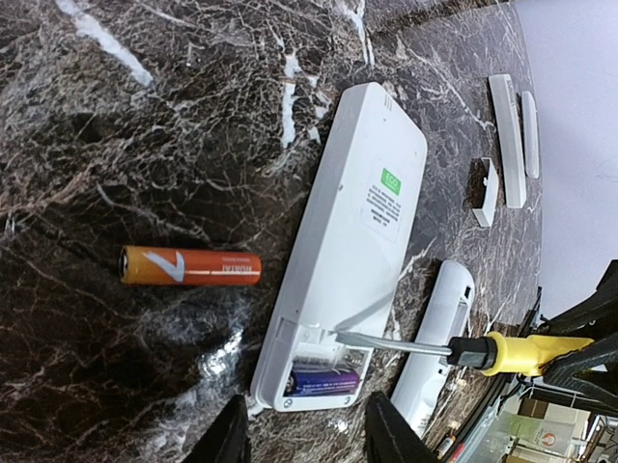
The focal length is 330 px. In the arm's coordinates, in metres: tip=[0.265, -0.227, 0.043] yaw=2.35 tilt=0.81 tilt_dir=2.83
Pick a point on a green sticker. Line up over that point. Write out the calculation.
Green sticker: at (391, 182)
Going straight down, the gripper lands at: (274, 388)
Offset right in the image ≈ 0.061 m
Offset up in the image ≈ 0.070 m
Image right, in the arm's axes = (cos(yaw), sin(yaw)) = (cos(2.35), sin(2.35)) = (-0.703, 0.711)
Image up, in the arm's axes = (-sin(yaw), cos(yaw)) = (-0.711, -0.703)
Move = offset right × image right + offset up × image up = 0.061 × (-0.703, 0.711) + 0.070 × (-0.711, -0.703) = (-0.093, -0.006) m
Goal = tip + move = (0.265, -0.227) + (-0.093, -0.006) = (0.172, -0.233) m
Length of the move = √((-0.093)² + (-0.006)²) = 0.093 m
Lined up before moving (within 0.02 m)? 0.093 ≥ 0.02, so no
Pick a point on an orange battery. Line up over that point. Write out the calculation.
Orange battery: at (145, 265)
Going straight down, the gripper lands at: (274, 388)
Offset right in the image ≈ -0.038 m
Offset up in the image ≈ 0.047 m
Image right, in the arm's axes = (cos(yaw), sin(yaw)) = (cos(2.35), sin(2.35)) = (-0.703, 0.711)
Image up, in the arm's axes = (-sin(yaw), cos(yaw)) = (-0.711, -0.703)
Move = offset right × image right + offset up × image up = -0.038 × (-0.703, 0.711) + 0.047 × (-0.711, -0.703) = (-0.007, -0.060) m
Goal = tip + move = (0.265, -0.227) + (-0.007, -0.060) = (0.258, -0.287) m
Length of the move = √((-0.007)² + (-0.060)²) = 0.060 m
Lined up before moving (within 0.02 m)? 0.060 ≥ 0.02, so no
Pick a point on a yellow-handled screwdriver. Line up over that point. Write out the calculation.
Yellow-handled screwdriver: at (494, 354)
Going straight down, the gripper lands at: (274, 388)
Offset right in the image ≈ 0.071 m
Offset up in the image ≈ 0.000 m
Image right, in the arm's axes = (cos(yaw), sin(yaw)) = (cos(2.35), sin(2.35)) = (-0.703, 0.711)
Image up, in the arm's axes = (-sin(yaw), cos(yaw)) = (-0.711, -0.703)
Move = offset right × image right + offset up × image up = 0.071 × (-0.703, 0.711) + 0.000 × (-0.711, -0.703) = (-0.050, 0.050) m
Goal = tip + move = (0.265, -0.227) + (-0.050, 0.050) = (0.215, -0.177) m
Length of the move = √((-0.050)² + 0.050²) = 0.071 m
Lined up before moving (within 0.02 m)? 0.071 ≥ 0.02, so no
